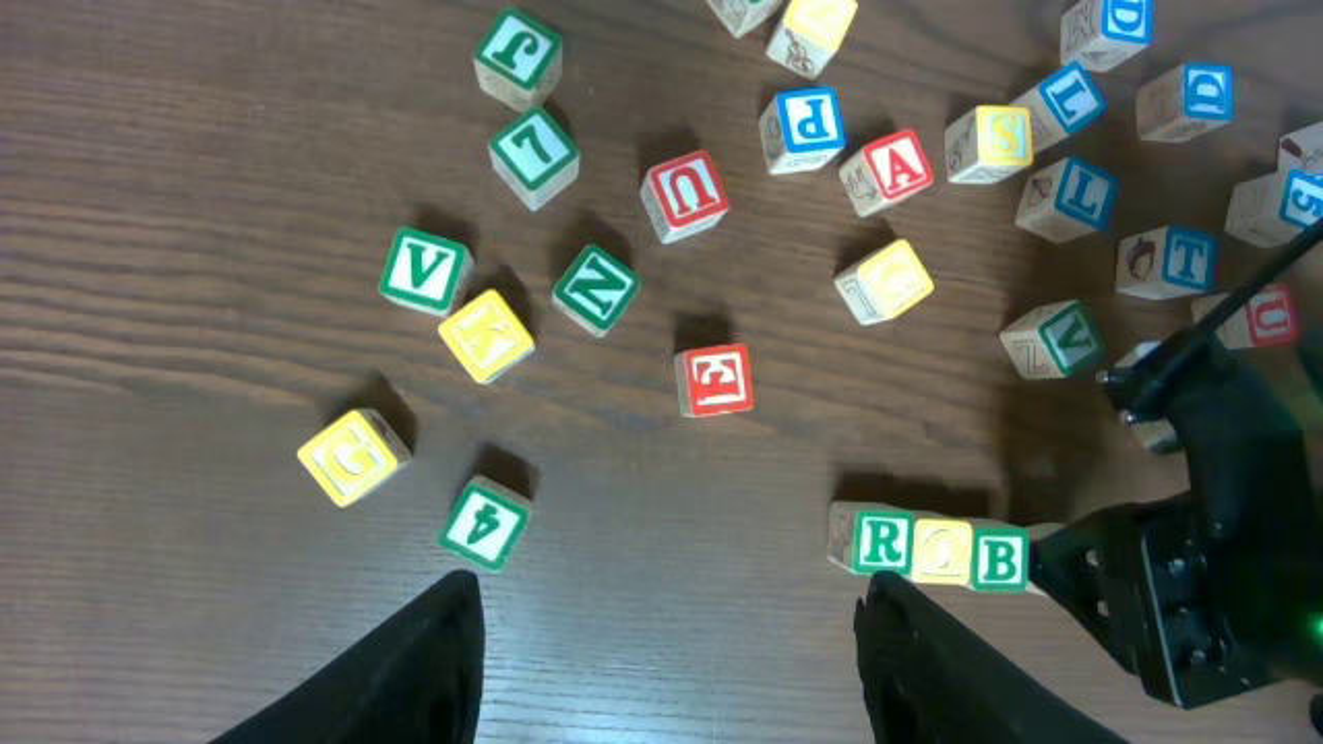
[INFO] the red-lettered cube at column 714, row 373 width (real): 3.3 cm
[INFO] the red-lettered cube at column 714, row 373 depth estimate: 30.5 cm
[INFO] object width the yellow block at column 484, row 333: 3.0 cm
